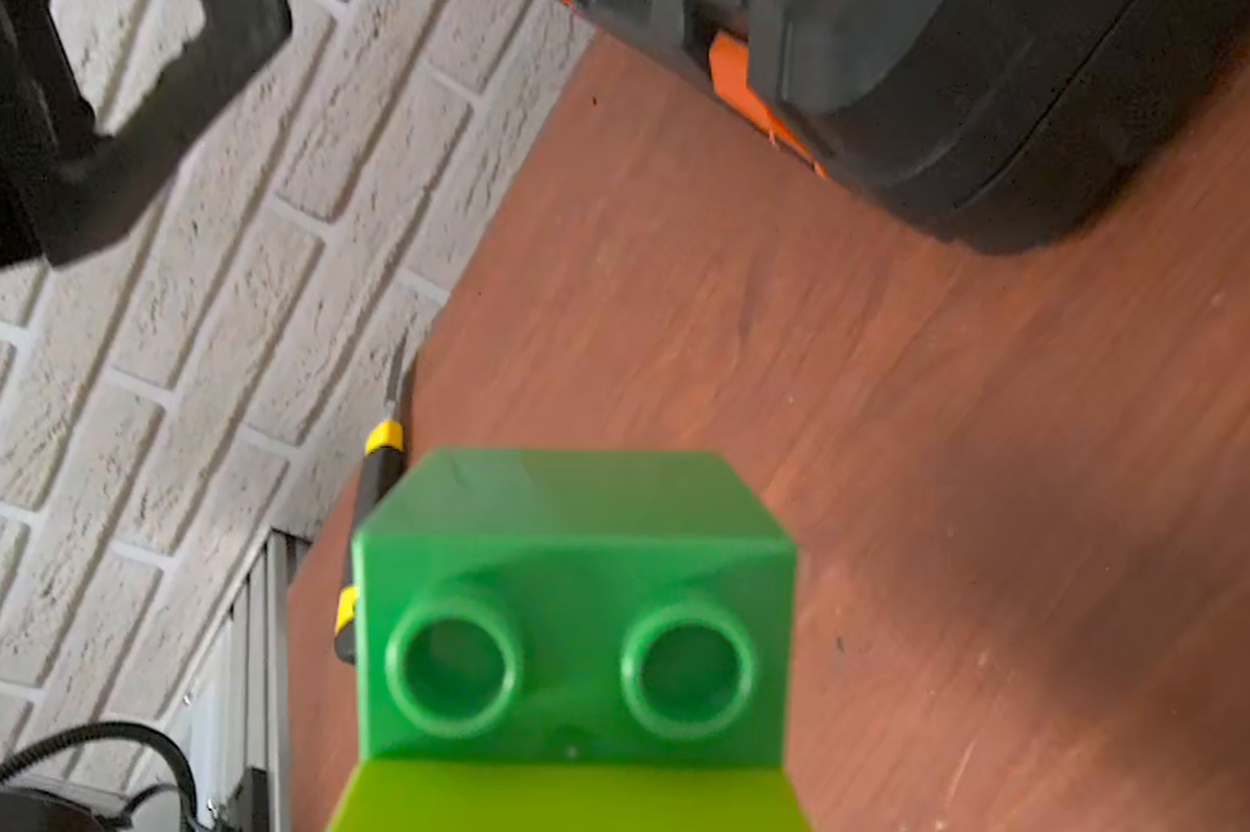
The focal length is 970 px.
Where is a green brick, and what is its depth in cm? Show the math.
Pixel: (579, 588)
Opposite edges: (359, 602), (792, 611)
Span in pixels = sqrt((792 - 359)^2 + (611 - 602)^2) = 433 px
True span ≈ 4.0 cm
Depth = focal length * true span / span in pixels = 970 * 4.0 / 433 = 9.0 cm
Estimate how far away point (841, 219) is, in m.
0.288
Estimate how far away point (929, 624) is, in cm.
21.6
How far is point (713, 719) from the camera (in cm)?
8.6
